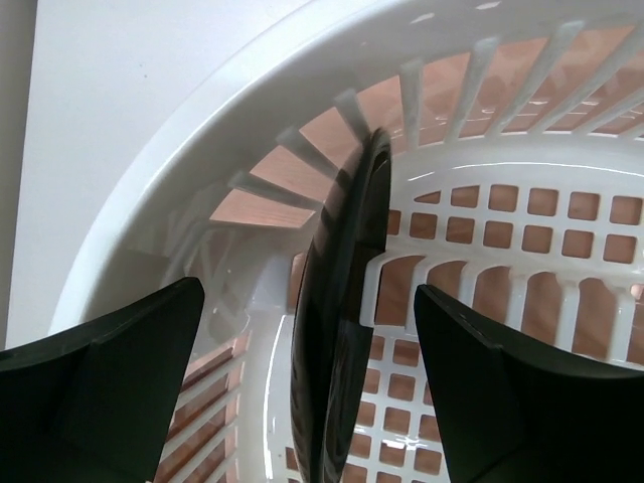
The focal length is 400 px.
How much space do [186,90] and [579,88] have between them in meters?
0.238

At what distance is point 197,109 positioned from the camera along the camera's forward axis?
10.0cm

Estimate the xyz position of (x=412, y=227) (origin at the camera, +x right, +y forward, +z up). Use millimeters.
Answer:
(55, 243, 11)

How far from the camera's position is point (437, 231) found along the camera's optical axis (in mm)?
241

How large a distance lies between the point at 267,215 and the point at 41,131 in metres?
0.245

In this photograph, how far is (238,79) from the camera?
97 mm

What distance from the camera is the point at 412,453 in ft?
0.814

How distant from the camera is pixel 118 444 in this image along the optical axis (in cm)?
9.2

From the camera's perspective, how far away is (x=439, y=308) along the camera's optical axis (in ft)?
0.386

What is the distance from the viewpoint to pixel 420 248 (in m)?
0.244

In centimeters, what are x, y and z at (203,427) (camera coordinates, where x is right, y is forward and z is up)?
(-6.3, 20.9, -9.7)

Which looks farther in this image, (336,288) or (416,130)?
(416,130)

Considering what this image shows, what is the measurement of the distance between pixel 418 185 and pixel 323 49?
0.151m

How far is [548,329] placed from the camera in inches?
8.88

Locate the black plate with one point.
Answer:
(337,332)

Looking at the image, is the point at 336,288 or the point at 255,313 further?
the point at 255,313

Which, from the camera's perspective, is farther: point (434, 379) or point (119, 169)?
point (119, 169)

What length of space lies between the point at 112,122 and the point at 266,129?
0.231 m
